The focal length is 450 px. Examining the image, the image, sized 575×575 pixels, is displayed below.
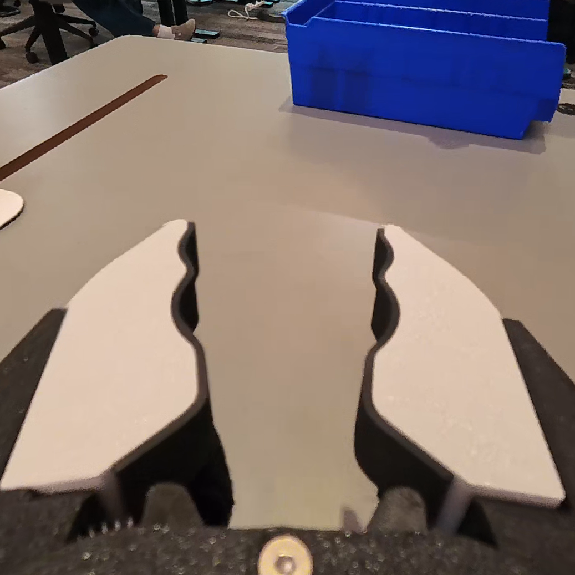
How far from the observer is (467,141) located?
47.2 centimetres

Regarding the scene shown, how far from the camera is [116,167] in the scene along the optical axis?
42.6 cm

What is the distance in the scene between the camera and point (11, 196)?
0.382 meters

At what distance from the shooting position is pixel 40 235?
350 mm

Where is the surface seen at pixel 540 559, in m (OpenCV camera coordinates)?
(0.031, 0.032, 0.057)

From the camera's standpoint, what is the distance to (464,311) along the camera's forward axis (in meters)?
0.093

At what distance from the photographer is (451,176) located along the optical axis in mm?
419

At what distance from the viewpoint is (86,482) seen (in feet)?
0.208

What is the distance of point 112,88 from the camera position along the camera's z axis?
22.26 inches

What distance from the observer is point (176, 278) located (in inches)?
3.95

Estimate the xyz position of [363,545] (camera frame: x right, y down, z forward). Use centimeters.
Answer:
(0.9, 2.9, 5.4)

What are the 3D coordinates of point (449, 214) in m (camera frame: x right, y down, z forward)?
(0.138, -0.066, 0.375)
